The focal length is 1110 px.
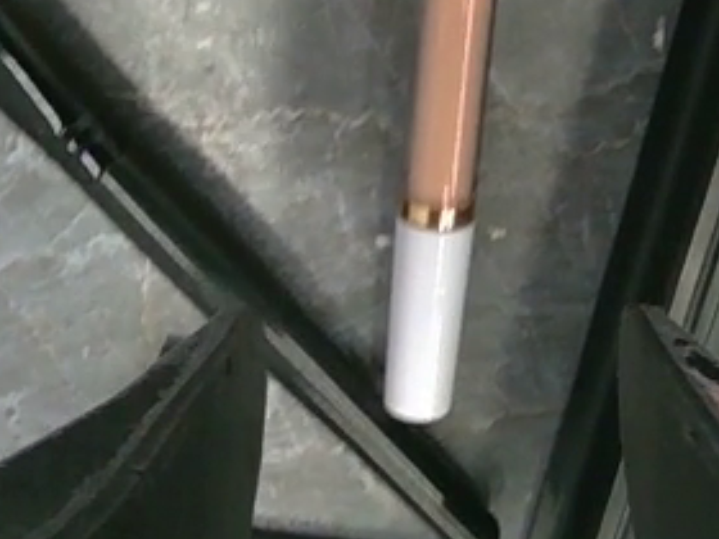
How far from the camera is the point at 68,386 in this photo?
0.221 m

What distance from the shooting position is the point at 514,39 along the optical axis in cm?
18.7

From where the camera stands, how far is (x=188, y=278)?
197mm

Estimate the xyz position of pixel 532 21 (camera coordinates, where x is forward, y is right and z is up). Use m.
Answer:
(0.186, 0.030, 0.042)

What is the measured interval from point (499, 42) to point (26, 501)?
0.125 meters

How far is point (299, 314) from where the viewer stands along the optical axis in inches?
8.07

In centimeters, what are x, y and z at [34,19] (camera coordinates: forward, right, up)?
(18.9, -5.4, 4.2)

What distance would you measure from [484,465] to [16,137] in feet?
0.359

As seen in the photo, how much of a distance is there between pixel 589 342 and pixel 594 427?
1.7cm

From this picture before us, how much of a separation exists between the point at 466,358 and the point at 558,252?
28 millimetres

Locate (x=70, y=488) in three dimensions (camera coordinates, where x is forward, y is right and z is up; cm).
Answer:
(9.0, -2.2, -1.7)

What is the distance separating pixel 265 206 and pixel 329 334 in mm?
27

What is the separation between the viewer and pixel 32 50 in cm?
18.3

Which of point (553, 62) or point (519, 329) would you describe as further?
point (519, 329)

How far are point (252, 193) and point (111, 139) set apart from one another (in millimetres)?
27

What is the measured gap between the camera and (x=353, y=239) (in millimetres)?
205

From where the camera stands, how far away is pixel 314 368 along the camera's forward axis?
20.6 cm

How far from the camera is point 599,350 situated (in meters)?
0.209

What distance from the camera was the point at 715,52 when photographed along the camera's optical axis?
162mm
